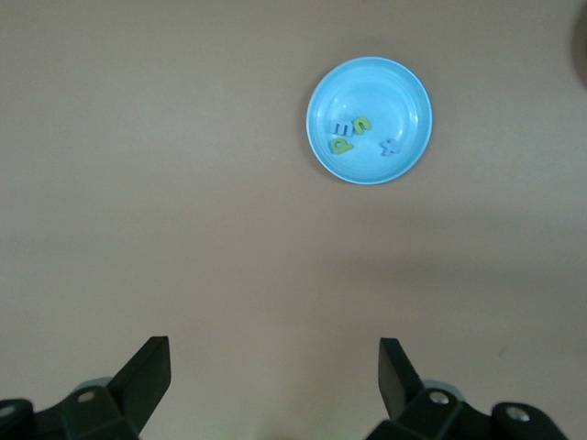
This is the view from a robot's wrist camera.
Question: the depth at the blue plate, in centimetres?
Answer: In this image, the depth of the blue plate is roughly 58.6 cm.

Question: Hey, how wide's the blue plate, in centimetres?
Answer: The blue plate has a width of 20.0 cm.

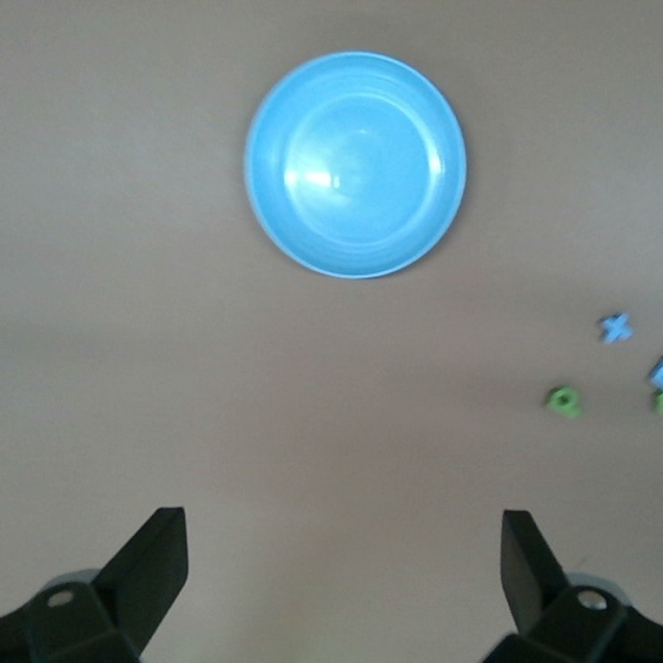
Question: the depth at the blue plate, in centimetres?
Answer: In this image, the depth of the blue plate is roughly 50.4 cm.

